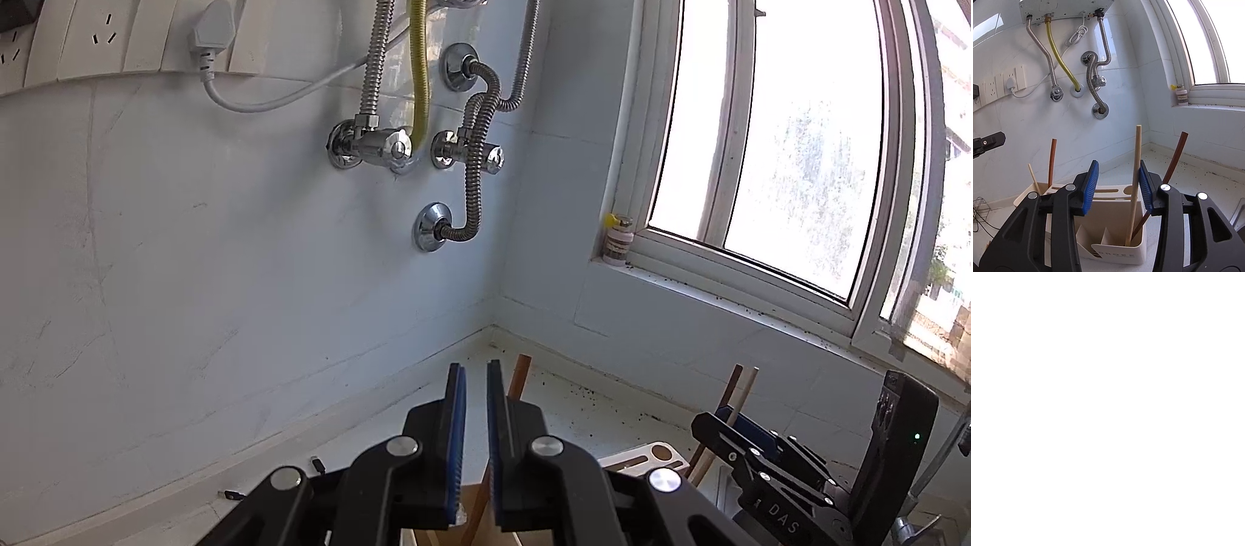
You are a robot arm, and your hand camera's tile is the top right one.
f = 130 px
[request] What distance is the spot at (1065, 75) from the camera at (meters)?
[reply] The depth is 0.400 meters.
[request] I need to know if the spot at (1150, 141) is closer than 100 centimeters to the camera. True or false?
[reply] True.
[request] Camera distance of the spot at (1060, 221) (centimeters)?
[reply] That's 5.2 centimeters.
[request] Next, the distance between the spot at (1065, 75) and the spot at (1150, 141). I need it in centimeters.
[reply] Around 47.8 centimeters, point to point.
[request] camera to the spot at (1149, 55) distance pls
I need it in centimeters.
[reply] Around 42.5 centimeters.
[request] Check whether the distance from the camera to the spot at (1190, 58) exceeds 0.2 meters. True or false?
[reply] True.
